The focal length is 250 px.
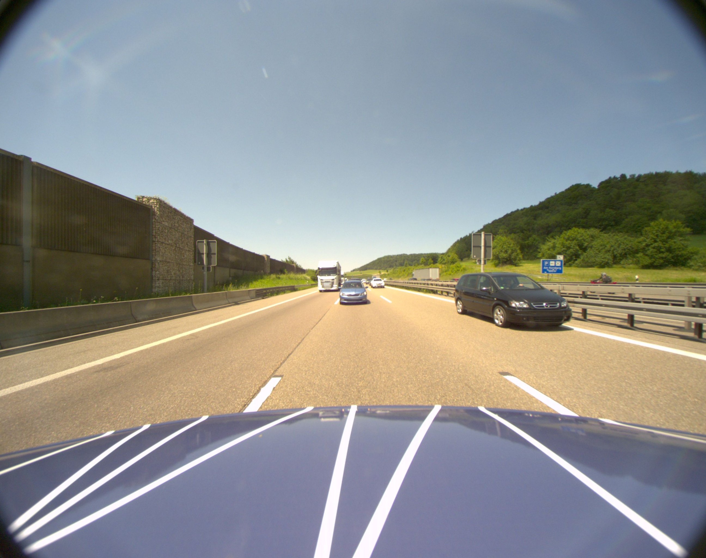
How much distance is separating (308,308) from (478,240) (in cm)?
1152

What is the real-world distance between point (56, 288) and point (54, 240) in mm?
1653

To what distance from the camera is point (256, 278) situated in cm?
3382

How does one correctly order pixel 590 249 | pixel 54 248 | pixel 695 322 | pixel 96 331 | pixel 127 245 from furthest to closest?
pixel 590 249
pixel 127 245
pixel 54 248
pixel 96 331
pixel 695 322

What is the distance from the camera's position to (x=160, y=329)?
9.07 meters

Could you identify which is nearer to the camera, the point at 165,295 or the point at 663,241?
the point at 165,295

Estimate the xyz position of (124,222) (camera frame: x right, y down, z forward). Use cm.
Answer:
(-1039, -265, 1118)

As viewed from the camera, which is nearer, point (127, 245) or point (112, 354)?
point (112, 354)

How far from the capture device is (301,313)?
40.5 feet

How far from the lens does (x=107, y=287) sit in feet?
34.2

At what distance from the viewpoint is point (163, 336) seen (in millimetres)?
7899

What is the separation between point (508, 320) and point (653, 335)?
3567 mm

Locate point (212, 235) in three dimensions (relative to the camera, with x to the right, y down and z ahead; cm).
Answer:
(-1263, -414, 2203)

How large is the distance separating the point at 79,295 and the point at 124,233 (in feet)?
10.8

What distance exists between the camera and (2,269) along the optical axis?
722 cm

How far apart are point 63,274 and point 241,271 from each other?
2321 centimetres

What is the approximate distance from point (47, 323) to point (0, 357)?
128cm

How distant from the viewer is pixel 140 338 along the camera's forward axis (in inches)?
305

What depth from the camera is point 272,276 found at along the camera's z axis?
4131 centimetres

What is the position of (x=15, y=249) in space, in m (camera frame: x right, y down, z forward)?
(-10.28, -0.96, 7.53)

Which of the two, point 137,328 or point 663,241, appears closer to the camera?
point 137,328

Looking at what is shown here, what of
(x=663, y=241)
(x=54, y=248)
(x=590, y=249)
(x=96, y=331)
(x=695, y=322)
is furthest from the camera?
(x=590, y=249)

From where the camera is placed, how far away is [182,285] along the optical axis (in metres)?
15.9
